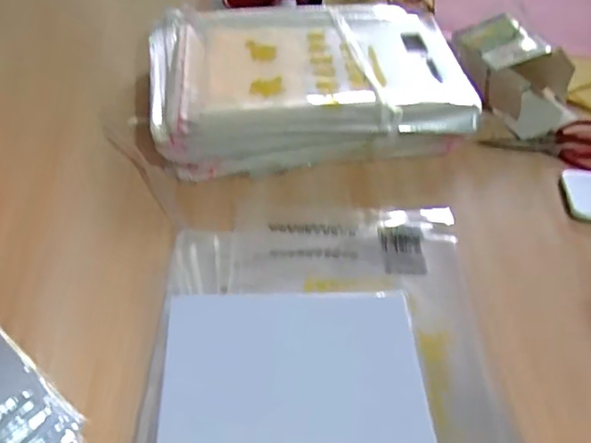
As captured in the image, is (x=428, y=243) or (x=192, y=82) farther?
(x=192, y=82)

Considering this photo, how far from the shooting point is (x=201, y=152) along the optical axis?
59.9 centimetres

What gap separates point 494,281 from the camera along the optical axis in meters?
0.53

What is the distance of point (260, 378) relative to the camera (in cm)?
45.6

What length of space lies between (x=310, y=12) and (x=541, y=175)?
373 mm

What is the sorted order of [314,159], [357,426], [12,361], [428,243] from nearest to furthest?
[12,361] < [357,426] < [428,243] < [314,159]

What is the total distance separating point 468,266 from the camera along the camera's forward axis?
0.55m

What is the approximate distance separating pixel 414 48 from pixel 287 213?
300 mm

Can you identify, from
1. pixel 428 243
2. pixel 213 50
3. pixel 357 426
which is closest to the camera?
pixel 357 426

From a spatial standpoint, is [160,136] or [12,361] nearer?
[12,361]

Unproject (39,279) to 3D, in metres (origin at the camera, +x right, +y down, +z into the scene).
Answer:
(-0.239, 0.054, 0.520)

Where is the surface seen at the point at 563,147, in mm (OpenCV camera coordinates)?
(326, -90, 682)

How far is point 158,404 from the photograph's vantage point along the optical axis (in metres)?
0.44

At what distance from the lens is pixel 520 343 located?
1.580ft

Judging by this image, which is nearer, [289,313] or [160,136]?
[289,313]

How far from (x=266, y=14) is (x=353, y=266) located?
1.311 feet

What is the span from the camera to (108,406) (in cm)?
43.7

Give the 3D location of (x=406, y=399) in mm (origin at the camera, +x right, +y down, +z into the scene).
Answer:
(89, 144, 451)

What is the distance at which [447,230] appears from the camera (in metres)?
0.58

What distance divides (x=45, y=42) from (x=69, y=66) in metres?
0.07

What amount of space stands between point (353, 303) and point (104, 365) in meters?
0.22

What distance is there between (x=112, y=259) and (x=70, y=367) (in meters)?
0.12

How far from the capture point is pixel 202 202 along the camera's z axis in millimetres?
591
